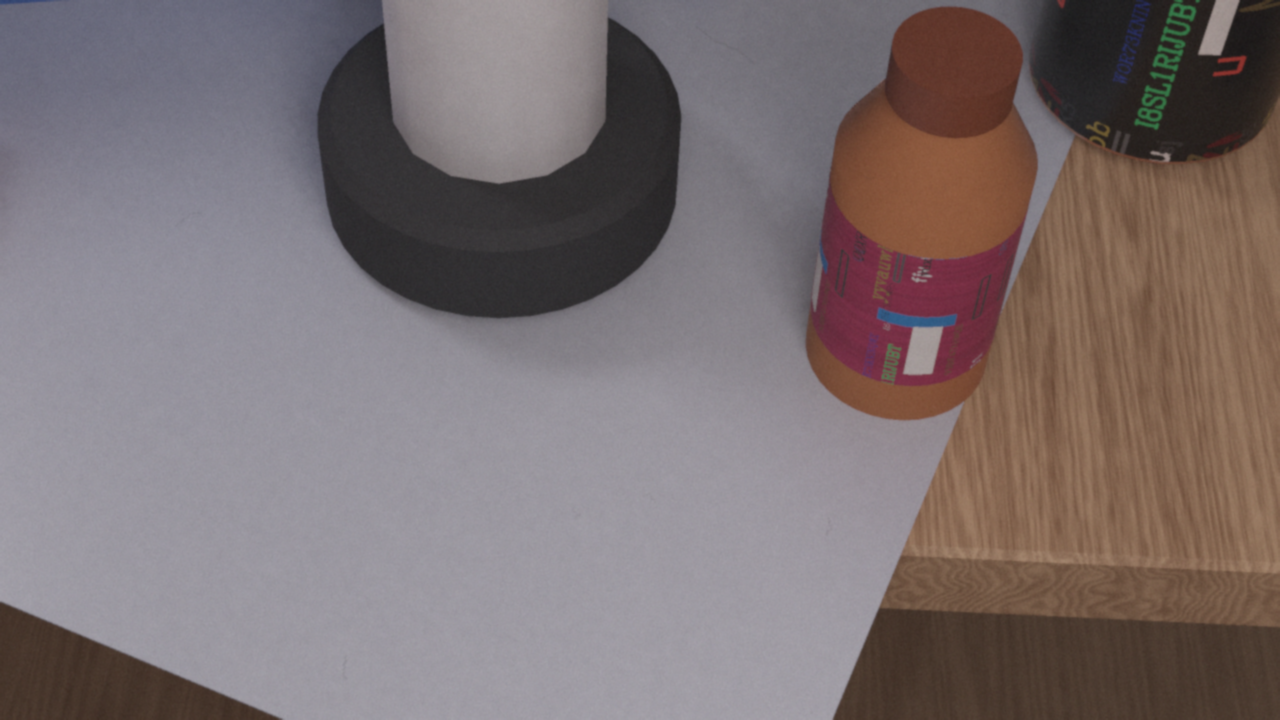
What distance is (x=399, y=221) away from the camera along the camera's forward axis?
528mm

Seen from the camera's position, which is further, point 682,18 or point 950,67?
point 682,18

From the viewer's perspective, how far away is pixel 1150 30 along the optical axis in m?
0.553

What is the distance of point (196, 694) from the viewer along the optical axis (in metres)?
1.373

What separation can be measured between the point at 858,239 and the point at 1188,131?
0.462ft

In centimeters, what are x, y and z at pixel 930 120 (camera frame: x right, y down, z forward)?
(6.6, -5.4, 46.1)

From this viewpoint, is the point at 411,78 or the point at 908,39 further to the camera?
the point at 411,78

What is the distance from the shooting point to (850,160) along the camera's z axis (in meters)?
0.482

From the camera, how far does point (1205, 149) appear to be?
585mm

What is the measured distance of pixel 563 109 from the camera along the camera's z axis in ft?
1.713

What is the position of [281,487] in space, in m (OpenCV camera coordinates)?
(-0.091, 0.032, 0.515)

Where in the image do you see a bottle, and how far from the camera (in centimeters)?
(922,220), 47.4 centimeters

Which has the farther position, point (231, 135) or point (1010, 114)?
point (231, 135)

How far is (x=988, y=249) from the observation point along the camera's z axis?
48.5cm

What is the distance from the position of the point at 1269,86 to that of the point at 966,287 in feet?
0.468

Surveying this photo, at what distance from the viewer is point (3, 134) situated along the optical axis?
588mm

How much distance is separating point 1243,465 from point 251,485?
256mm

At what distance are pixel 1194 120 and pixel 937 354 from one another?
122mm
